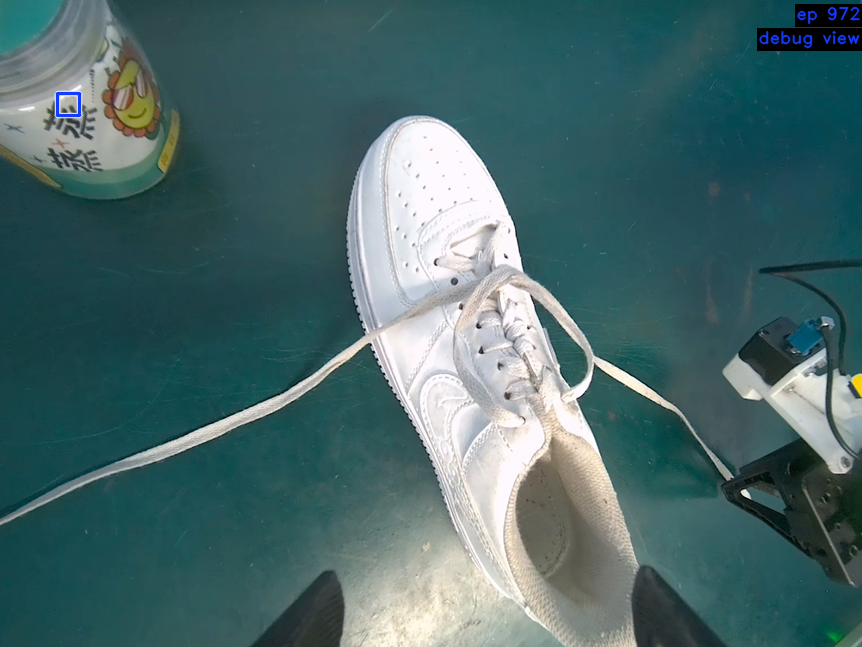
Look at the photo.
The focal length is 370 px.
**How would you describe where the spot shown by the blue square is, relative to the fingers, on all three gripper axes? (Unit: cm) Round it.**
Relative to the gripper's fingertips, the spot shown by the blue square is positioned 16 centimeters to the left, 11 centimeters up and 11 centimeters forward.

